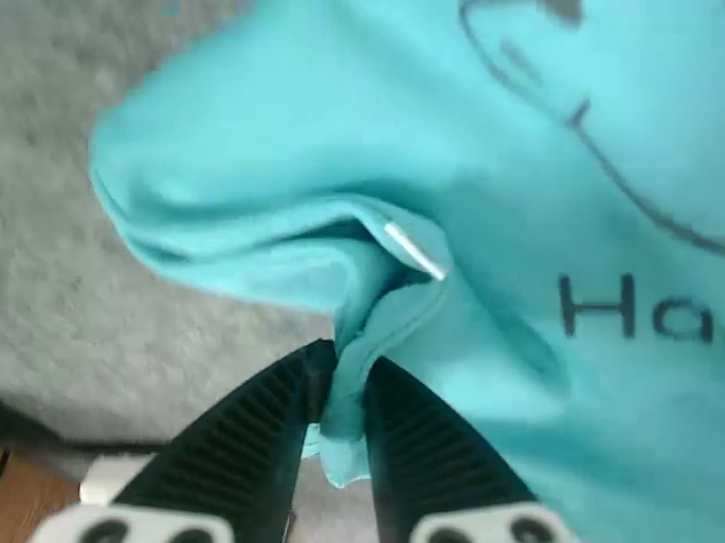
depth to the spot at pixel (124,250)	17.0 centimeters
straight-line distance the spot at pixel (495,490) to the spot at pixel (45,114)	14.5 centimeters
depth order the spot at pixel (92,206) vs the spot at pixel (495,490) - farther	the spot at pixel (92,206)
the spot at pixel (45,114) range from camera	14.1 centimeters
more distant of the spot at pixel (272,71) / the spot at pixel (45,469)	the spot at pixel (45,469)
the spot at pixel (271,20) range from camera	10.4 centimeters
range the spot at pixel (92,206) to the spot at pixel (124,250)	1.8 centimeters
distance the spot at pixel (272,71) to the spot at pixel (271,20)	1.0 centimeters
